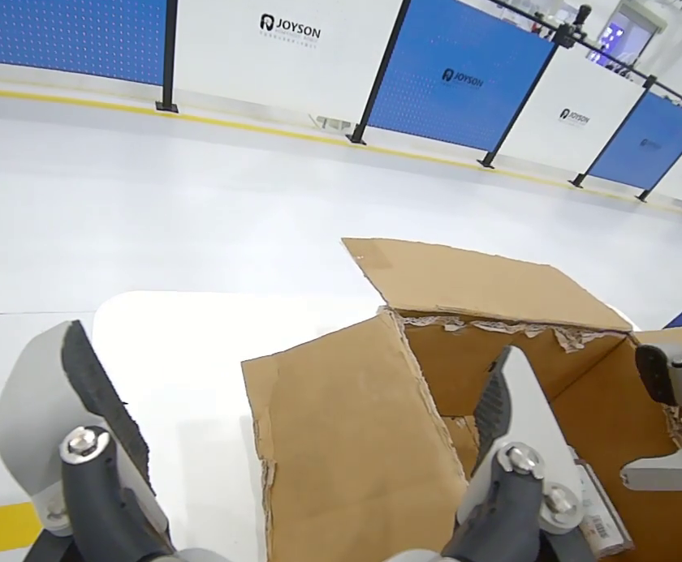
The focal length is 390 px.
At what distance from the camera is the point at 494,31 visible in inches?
128.98

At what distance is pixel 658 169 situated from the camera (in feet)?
17.189

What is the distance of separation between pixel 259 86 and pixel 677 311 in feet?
11.186

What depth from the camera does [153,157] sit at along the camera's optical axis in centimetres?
202.7

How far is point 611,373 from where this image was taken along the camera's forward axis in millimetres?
405

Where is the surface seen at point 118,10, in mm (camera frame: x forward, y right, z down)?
(2174, -1237, -1518)

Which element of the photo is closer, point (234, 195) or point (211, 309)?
point (211, 309)

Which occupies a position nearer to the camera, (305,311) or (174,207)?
(305,311)

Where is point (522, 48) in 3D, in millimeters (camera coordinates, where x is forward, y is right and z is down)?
(3482, 1481, -1904)

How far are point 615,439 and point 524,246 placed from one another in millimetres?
2668

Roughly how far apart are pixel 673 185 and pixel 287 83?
5.551 metres

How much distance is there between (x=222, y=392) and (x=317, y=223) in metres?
1.759

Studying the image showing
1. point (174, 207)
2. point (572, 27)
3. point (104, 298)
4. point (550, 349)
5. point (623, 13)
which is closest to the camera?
point (550, 349)

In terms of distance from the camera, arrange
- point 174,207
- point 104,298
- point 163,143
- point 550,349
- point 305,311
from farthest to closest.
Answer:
point 163,143, point 174,207, point 104,298, point 305,311, point 550,349

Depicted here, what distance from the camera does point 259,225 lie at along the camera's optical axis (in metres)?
1.878

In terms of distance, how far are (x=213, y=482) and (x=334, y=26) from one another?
3.067 meters

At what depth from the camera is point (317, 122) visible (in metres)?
3.264

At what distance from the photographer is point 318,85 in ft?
9.630

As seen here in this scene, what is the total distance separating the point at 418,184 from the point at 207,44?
1.671 meters

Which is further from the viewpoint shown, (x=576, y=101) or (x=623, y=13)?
(x=623, y=13)

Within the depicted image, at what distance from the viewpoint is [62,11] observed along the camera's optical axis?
6.771 feet

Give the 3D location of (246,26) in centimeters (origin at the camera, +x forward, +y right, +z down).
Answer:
(251.7, -58.6, -157.3)

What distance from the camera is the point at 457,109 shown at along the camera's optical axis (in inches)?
140.60
